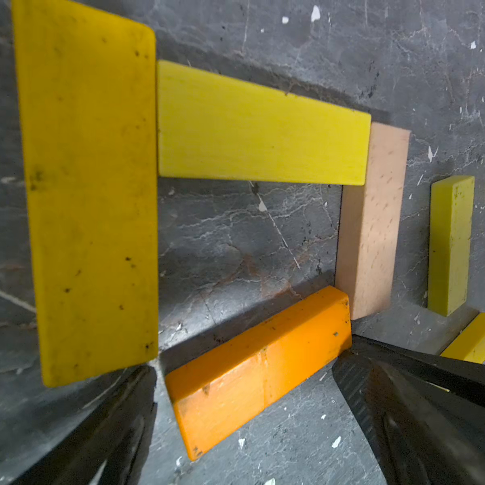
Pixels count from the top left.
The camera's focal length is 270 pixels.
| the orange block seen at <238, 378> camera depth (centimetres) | 10.2 |
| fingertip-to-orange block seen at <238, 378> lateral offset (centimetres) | 0.9 left |
